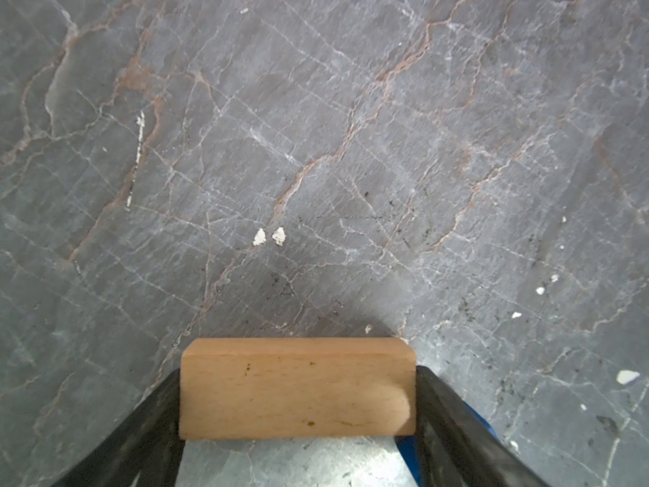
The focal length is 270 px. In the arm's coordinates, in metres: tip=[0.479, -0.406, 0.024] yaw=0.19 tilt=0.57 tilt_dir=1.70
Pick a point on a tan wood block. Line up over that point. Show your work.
Tan wood block: pixel (298, 388)
Spot straight below the gripper: (299, 387)
Gap right in the image ≈ 0.000 m
Gap up in the image ≈ 0.004 m
Image right, in the arm's axes = (cos(yaw), sin(yaw)) = (cos(0.19), sin(0.19)) = (0.982, 0.189)
Image up, in the arm's axes = (-sin(yaw), cos(yaw)) = (-0.189, 0.982)
Move = gap right * image right + gap up * image up = 0.000 * (0.982, 0.189) + 0.004 * (-0.189, 0.982) = (-0.001, 0.004) m
Target = tip + move = (0.479, -0.406) + (-0.001, 0.004) = (0.478, -0.402) m
Length of the move = sqrt((-0.001)^2 + 0.004^2) = 0.004 m
Lined up before the move (within 0.02 m)? 0.004 < 0.02, so yes
